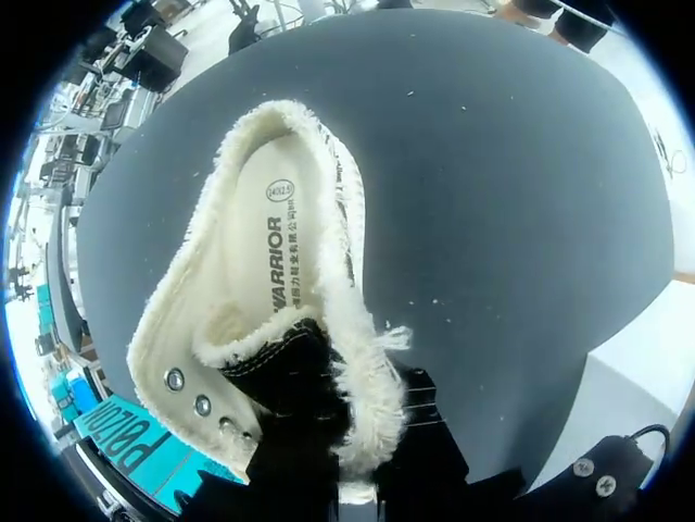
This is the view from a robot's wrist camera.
Distance (the surface at (468, 383), the surface at (417, 349)): 52 mm
the surface at (482, 256) camera range: 126 mm
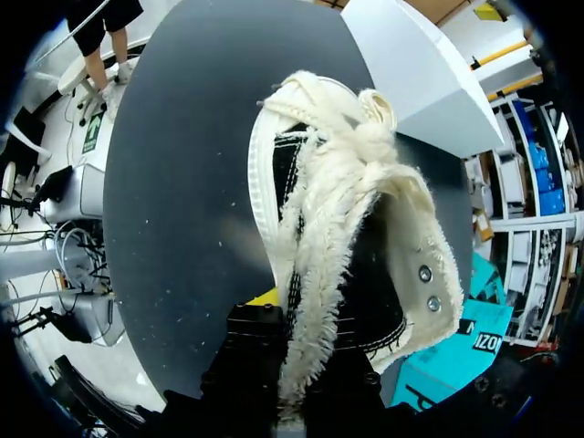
Distance (the surface at (158, 329), the surface at (370, 82)): 442 mm
the surface at (158, 329) camera range: 136 mm
